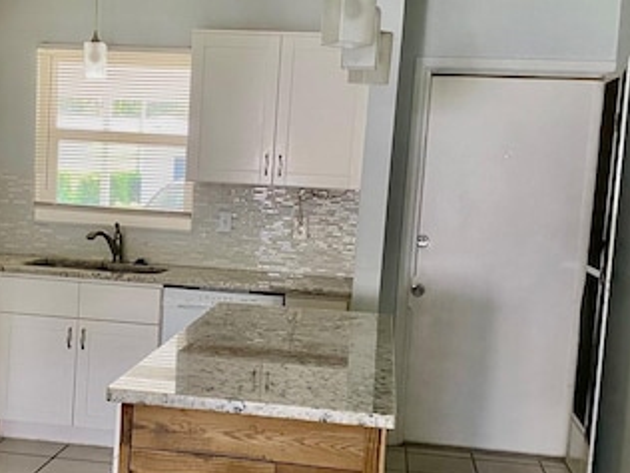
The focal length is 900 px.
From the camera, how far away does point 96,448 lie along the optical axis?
4.36 metres

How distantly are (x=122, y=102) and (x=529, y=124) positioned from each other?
7.06 ft

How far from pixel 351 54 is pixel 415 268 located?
243cm

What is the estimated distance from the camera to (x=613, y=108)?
4.24m

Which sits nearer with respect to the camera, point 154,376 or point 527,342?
point 154,376

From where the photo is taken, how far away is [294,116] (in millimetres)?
4441

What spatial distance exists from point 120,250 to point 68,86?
3.21 ft

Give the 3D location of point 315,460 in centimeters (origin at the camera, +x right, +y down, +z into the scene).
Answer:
(0, 51, 202)

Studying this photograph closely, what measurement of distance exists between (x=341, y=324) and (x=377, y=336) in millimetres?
213

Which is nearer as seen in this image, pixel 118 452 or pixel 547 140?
pixel 118 452

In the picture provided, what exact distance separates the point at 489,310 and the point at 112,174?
216 centimetres

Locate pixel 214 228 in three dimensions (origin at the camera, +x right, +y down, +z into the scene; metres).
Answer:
(-0.55, -0.04, 4.81)

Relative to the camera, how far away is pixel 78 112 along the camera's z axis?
4906mm

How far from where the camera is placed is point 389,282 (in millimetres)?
4869

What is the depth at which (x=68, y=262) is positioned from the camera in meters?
4.74

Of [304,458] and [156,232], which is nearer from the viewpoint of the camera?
[304,458]

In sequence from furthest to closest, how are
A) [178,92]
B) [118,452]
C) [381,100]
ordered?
[178,92] → [381,100] → [118,452]

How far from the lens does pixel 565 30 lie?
473 centimetres

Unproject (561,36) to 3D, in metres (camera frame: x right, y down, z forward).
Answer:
(1.22, -0.99, 4.73)

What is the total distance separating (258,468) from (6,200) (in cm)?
334

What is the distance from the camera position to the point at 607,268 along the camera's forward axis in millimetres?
3924

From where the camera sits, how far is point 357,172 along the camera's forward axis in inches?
174

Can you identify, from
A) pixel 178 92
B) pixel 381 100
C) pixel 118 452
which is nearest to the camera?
pixel 118 452
